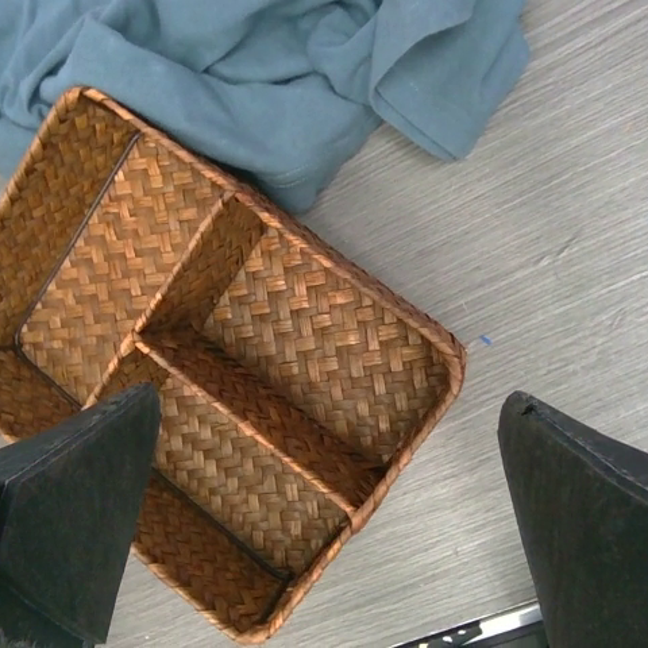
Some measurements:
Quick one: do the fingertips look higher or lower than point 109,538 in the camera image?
higher
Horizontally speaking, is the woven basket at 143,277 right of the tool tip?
no
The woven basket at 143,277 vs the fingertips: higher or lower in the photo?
higher
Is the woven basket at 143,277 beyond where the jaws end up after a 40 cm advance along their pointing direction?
no
